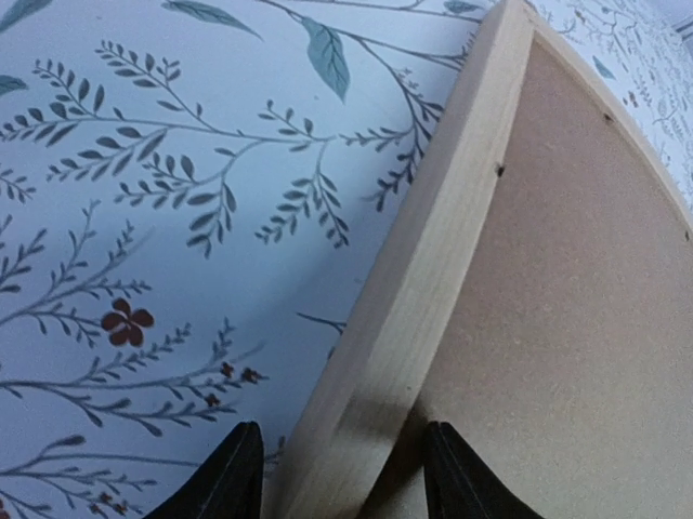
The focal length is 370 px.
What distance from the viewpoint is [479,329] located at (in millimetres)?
114

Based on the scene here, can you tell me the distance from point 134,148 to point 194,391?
0.246 ft

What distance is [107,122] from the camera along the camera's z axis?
9.5cm

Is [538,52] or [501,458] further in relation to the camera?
[538,52]

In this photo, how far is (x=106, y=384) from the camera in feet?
0.283

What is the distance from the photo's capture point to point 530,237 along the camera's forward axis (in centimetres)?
12.7

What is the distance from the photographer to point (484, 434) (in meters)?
0.110

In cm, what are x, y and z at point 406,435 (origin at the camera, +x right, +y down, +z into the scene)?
(1.9, 5.4, 10.1)

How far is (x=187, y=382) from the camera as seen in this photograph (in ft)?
0.311

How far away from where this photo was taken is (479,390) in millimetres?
111

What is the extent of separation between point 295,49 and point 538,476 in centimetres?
19.1

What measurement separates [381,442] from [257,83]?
117 mm

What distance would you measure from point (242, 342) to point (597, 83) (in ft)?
0.715

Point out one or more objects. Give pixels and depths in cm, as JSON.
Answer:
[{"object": "wood strip", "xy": [432, 249], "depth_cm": 10.0}]

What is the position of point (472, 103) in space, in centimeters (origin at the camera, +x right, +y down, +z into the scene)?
(4.4, -5.1, 11.3)

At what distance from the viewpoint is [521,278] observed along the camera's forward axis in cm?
12.3

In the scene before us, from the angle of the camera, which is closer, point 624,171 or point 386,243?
point 386,243

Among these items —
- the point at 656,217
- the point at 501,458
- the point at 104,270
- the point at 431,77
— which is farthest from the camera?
the point at 656,217
